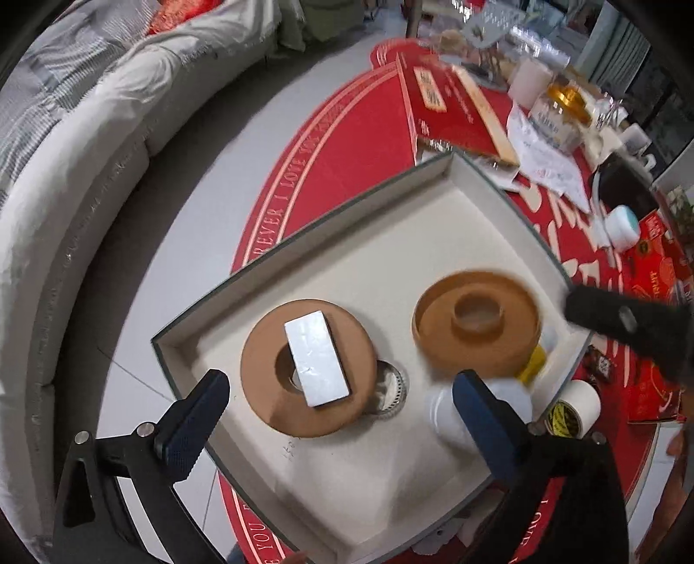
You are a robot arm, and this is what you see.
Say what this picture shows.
A black gripper is held over a shallow off-white tray containing two round brown objects, a white block and a few other small items, on a red table.
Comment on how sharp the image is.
The image is a little soft, with visible blur on the right side of the tray.
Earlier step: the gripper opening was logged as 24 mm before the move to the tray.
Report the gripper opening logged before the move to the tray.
The logged gripper opening was 24 mm.
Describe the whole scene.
A shallow off-white tray with a dark rim sits on a red table with printed lettering, and it holds two round brown pieces, a white block and some smaller things. The table beyond it is cluttered with red packaging, papers and a jar with a gold-coloured lid. Pale floor tiles and a seat or bed with light-coloured covers are on the left.
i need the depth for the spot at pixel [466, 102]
The photo places the spot at pixel [466, 102] at a depth of 25.3 centimetres.
